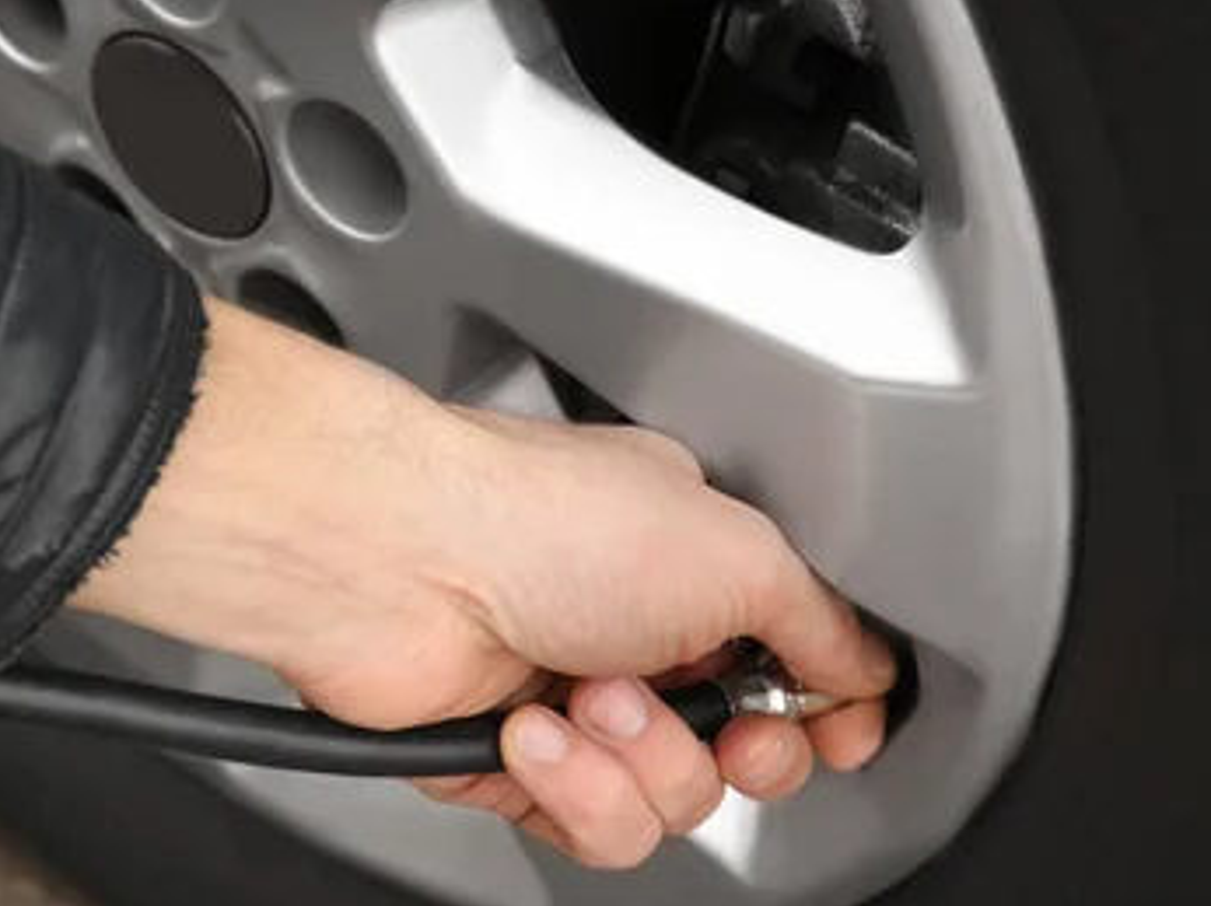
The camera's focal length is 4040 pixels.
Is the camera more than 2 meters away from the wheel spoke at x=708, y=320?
No.
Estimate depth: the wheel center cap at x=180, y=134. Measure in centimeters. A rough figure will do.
92 centimeters from the camera.
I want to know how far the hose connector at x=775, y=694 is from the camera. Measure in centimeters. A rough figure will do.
I'd estimate 90 centimeters.
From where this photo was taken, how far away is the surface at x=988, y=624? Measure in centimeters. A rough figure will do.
Somewhere near 84 centimeters.
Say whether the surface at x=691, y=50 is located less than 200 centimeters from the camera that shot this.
Yes.
